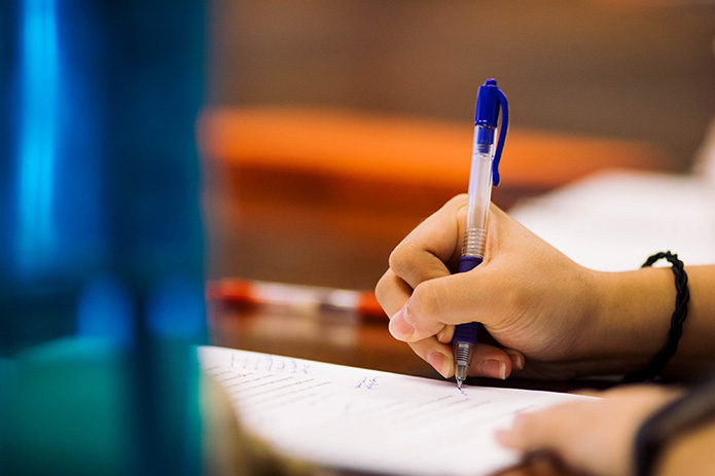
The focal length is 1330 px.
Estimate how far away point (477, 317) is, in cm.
55.6
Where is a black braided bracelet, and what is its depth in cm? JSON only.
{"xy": [673, 322], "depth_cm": 59.8}
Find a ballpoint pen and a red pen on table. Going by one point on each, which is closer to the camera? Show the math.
Ballpoint pen: at (479, 203), depth ≈ 57.5 cm
Red pen on table: at (296, 297), depth ≈ 72.1 cm
Depths: 57.5 < 72.1
Answer: ballpoint pen
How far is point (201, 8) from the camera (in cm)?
36.5
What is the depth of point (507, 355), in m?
0.58
